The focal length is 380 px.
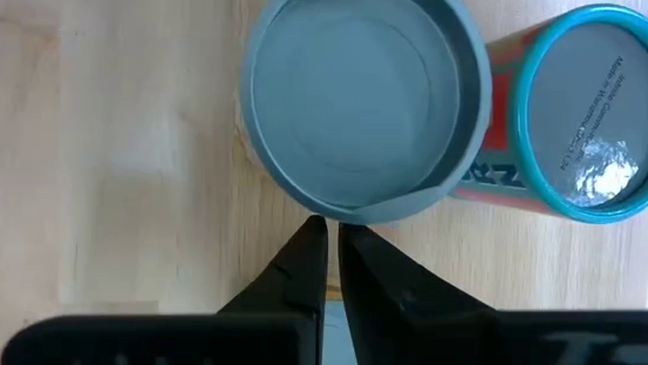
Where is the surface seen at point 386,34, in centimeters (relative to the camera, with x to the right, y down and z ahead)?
(1.5, -3.6, 9.3)

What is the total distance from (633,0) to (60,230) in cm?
28.5

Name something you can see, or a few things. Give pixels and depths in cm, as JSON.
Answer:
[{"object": "teal-rimmed can", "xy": [599, 109], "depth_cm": 11.6}]

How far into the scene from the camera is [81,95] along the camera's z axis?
0.160 metres

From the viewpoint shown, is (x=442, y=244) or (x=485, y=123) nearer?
(x=485, y=123)

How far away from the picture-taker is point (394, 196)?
3.92 inches

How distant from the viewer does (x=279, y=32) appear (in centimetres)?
8.7

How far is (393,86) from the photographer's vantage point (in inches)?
3.78

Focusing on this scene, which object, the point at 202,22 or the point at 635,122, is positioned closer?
the point at 635,122

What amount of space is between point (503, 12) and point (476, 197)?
85mm

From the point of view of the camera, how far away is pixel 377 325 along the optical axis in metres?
0.070

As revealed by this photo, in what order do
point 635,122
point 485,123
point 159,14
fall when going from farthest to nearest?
point 159,14 > point 635,122 > point 485,123

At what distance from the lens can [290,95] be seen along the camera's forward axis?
0.090m

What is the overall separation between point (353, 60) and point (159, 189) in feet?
0.393

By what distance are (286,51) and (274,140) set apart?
0.021 meters

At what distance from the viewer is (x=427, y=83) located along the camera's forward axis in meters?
0.098

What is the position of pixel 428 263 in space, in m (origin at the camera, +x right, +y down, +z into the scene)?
(0.044, 0.034, 0.166)

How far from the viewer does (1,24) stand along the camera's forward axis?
149mm
